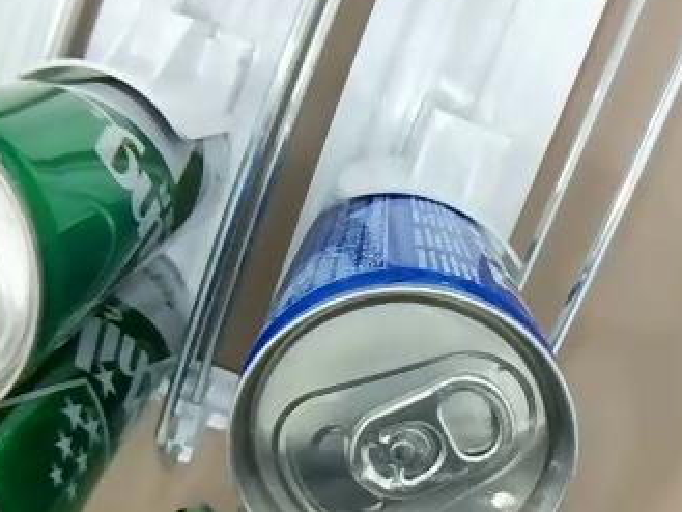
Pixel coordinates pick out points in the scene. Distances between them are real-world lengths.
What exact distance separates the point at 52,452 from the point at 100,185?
5.3cm

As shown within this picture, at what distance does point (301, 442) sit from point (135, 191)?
2.64 inches

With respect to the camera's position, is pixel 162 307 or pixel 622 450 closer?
pixel 162 307

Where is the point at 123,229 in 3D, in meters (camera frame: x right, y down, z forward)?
(-0.041, -0.005, 0.138)

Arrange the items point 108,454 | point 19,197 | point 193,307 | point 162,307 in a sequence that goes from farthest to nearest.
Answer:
point 193,307 > point 162,307 > point 108,454 > point 19,197

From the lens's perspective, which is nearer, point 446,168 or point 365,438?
point 365,438

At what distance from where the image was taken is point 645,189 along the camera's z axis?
9.21 inches

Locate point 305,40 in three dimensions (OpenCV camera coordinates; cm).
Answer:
(-1.1, -6.5, 22.3)

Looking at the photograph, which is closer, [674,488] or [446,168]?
[446,168]

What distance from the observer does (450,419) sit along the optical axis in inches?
4.03

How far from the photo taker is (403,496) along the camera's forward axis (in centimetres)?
10.2

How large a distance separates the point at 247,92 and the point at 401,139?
4.9cm

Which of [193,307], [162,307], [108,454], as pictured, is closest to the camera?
[108,454]

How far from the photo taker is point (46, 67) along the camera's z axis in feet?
0.535

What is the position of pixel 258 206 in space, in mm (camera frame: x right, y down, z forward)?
(-26, -16, 236)

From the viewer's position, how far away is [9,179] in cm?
10.1

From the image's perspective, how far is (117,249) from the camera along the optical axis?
0.136 m

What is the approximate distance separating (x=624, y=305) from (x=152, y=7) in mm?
182

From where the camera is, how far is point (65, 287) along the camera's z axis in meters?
0.114

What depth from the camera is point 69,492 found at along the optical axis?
5.57 inches

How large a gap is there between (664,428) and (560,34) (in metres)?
0.146

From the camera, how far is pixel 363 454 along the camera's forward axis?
0.102m

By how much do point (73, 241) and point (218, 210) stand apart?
0.396 feet
